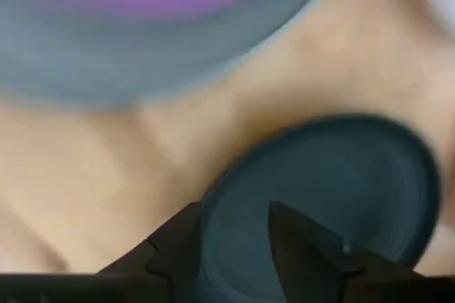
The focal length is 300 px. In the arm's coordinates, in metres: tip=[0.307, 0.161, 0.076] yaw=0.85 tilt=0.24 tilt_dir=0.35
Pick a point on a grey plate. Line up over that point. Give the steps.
Grey plate: at (52, 57)
Going straight down, the gripper lands at: (193, 129)
Error right in the picture: about -0.069 m
Error up in the picture: about 0.046 m
Picture right, in the arm's axes = (cos(yaw), sin(yaw)) = (cos(0.85), sin(0.85)) = (0.660, 0.751)
Picture up, in the arm's axes = (-sin(yaw), cos(yaw)) = (-0.751, 0.660)
Move = error right * picture right + error up * picture up = -0.069 * (0.660, 0.751) + 0.046 * (-0.751, 0.660) = (-0.080, -0.021) m
New position = tip + move = (0.307, 0.161) + (-0.080, -0.021) = (0.227, 0.140) m
Distance to move = sqrt((-0.080)^2 + (-0.021)^2) = 0.083 m
Lined up before the move (within 0.02 m)? 0.083 >= 0.02, so no
